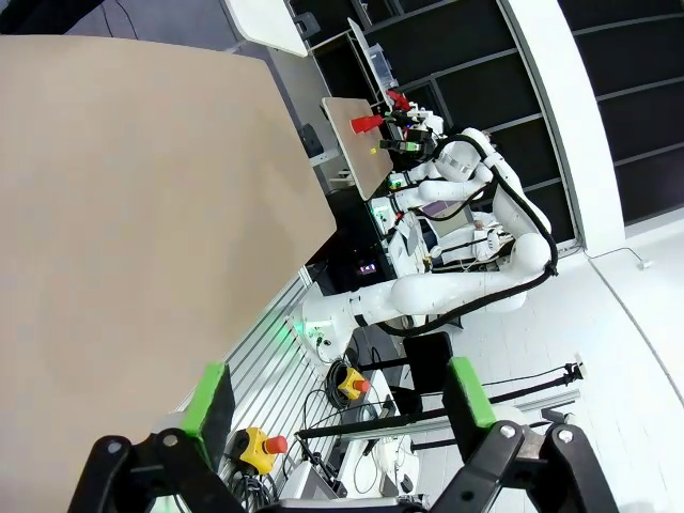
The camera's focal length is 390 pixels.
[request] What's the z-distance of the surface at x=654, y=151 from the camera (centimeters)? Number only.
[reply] 327.4
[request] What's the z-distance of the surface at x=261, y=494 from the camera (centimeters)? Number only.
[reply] 71.2
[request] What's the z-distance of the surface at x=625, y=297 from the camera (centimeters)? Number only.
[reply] 298.7
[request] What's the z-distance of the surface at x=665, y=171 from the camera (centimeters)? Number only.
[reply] 332.5
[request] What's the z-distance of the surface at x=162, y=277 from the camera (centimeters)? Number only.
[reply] 53.5
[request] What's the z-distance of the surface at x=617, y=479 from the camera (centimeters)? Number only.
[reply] 163.1
